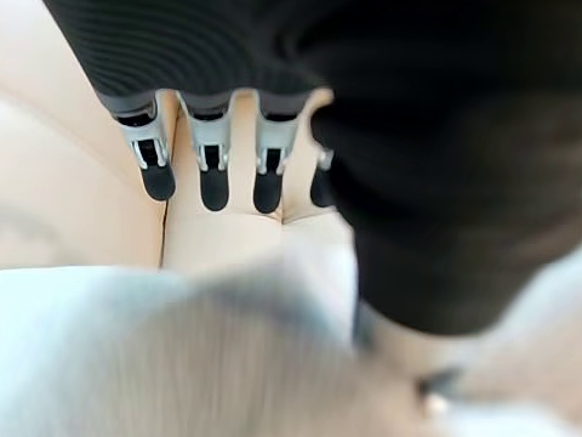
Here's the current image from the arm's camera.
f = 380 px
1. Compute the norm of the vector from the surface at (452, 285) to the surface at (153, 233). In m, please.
0.412
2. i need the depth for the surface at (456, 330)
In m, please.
0.072
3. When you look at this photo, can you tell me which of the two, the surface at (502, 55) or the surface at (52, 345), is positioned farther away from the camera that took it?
surface at (52, 345)
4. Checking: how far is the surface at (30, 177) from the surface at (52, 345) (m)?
0.250
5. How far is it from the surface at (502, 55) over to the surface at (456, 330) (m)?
0.047
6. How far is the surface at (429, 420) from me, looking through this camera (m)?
0.085
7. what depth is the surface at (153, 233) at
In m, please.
0.434
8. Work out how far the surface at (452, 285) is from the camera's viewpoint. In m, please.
0.068
